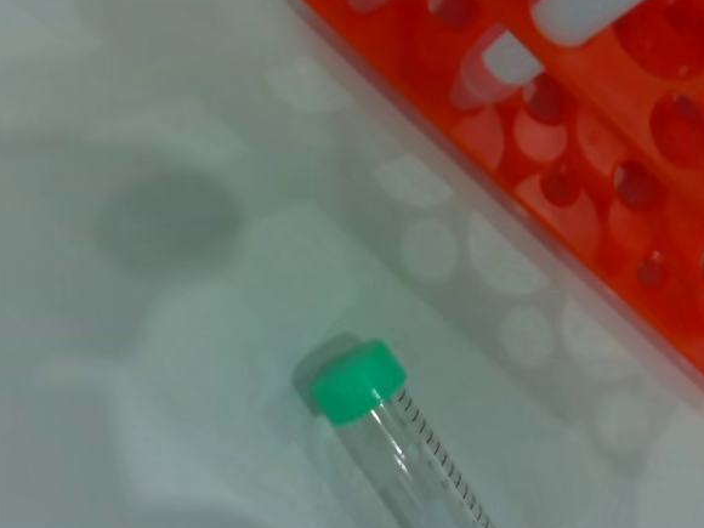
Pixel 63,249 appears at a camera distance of 165 mm.
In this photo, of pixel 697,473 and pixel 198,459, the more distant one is pixel 697,473.
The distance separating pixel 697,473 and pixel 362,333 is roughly 107 mm.
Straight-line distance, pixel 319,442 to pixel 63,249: 73 mm.
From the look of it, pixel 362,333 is 184 mm from the camera.
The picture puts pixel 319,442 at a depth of 176 mm.
